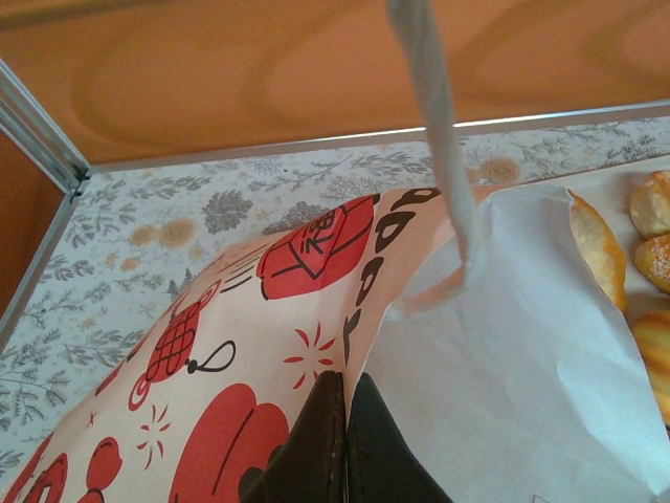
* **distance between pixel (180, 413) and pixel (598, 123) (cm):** 50.7
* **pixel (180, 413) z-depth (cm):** 15.2
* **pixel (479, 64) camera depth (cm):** 45.1
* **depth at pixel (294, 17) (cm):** 41.6
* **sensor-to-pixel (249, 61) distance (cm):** 45.5
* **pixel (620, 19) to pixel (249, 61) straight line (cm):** 38.8
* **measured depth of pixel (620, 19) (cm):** 41.0
